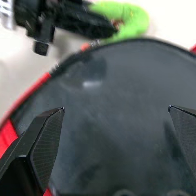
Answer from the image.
Q: Which one is closer to the lens, the spot at pixel (145, 129) or the spot at pixel (40, 124), in this image?
A: spot at pixel (40, 124)
Q: Which has the larger depth value, the spot at pixel (194, 120) or the table tennis paddle at (134, 118)?
A: table tennis paddle at (134, 118)
Q: The spot at pixel (184, 53) is less than 0.12 m from camera, true? Answer yes or no.
A: no
Q: the spot at pixel (116, 100) or the spot at pixel (104, 20) nearer to camera
A: spot at pixel (116, 100)
Q: Does the spot at pixel (191, 155) sit beyond the 0.13 m mark from the camera? Answer yes or no.
A: no
